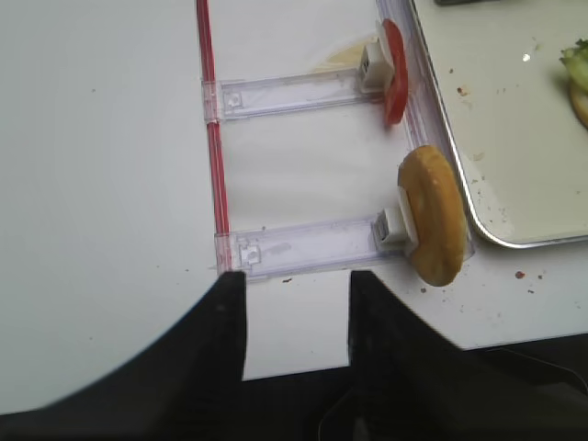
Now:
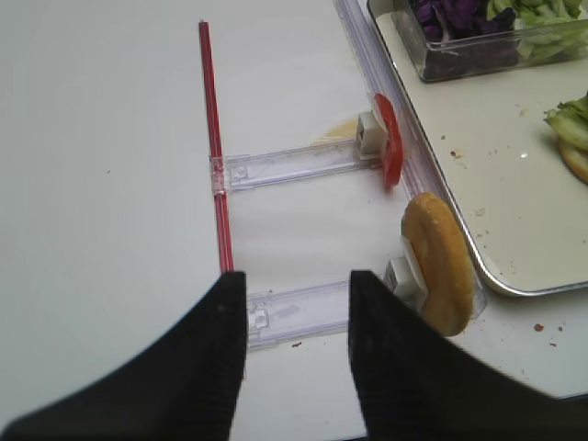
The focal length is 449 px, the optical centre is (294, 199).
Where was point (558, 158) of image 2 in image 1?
[567, 102]
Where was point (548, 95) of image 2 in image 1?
[567, 28]
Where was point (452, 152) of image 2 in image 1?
[459, 89]
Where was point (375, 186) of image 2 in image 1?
[375, 122]
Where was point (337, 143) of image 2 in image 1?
[339, 72]
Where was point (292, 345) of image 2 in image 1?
[283, 281]
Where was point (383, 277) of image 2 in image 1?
[375, 221]
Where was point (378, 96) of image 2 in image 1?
[387, 22]
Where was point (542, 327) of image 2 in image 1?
[523, 274]
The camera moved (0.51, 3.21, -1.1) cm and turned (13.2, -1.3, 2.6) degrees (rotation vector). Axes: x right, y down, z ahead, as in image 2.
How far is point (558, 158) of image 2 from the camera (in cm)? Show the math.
Same point in image 1: (567, 102)
Lens distortion: small
Without the rotation = (567, 102) rotated by (-13.2, 1.3, -2.6) degrees = (572, 194)
Parallax in y = 194 − 158 = 36 px
Pixels from centre = 194 − 199 = -5 px
Depth = (focal length × move down − pixels from centre × move ahead) ÷ parallax = (449 × 3.21 − (-5) × (-1.1)) ÷ 36 = (1441.29 − 5.5) ÷ 36 = 1435.79 ÷ 36 = 39.9 cm
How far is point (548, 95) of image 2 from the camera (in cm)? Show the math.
Same point in image 1: (567, 28)
Lens distortion: small
Without the rotation = (567, 28) rotated by (-13.2, 1.3, -2.6) degrees = (559, 126)
Parallax in y = 126 − 95 = 31 px
Pixels from centre = 126 − 199 = -73 px
Depth = (focal length × move down − pixels from centre × move ahead) ÷ parallax = (449 × 3.21 − (-73) × (-1.1)) ÷ 31 = (1441.29 − 80.3) ÷ 31 = 1360.99 ÷ 31 = 43.9 cm
